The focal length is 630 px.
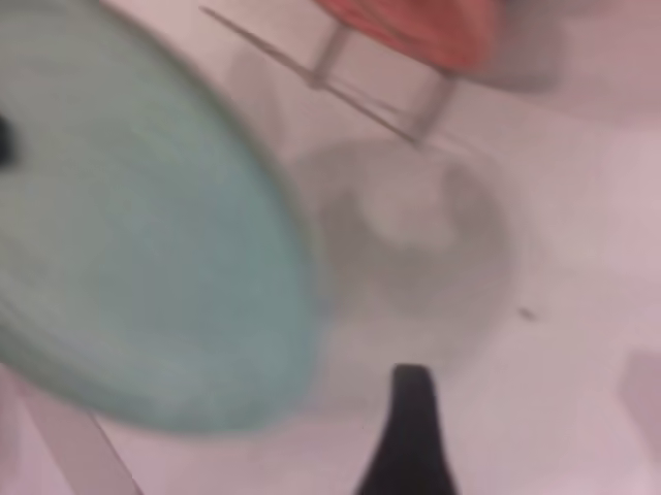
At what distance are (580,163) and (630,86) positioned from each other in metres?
0.037

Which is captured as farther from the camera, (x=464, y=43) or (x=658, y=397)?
(x=464, y=43)

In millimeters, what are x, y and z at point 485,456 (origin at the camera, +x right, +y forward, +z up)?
(71, 279, -90)

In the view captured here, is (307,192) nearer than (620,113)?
No

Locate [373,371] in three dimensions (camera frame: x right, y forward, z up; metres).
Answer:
(0.025, 0.320, -0.061)

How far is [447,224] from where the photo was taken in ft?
1.014

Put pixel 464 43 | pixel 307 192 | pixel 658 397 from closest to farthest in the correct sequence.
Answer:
pixel 658 397 < pixel 464 43 < pixel 307 192

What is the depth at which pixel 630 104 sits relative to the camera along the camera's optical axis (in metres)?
0.267

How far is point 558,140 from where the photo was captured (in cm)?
28.3

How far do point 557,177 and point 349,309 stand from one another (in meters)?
0.123

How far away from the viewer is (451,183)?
0.312 meters

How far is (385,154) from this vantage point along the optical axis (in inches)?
13.30

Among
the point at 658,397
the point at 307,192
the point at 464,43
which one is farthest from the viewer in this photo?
the point at 307,192

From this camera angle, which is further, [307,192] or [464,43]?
[307,192]

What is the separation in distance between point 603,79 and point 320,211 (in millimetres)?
157

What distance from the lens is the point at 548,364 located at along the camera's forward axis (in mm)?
270

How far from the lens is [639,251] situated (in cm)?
25.6

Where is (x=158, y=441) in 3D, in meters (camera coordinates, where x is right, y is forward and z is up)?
(-0.106, 0.404, -0.121)

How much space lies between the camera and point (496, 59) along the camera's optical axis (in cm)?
30.8

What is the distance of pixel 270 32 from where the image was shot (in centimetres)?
40.5

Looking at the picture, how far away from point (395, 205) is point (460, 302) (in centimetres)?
6.3

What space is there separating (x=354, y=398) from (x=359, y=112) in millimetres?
157

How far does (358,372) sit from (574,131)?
155mm
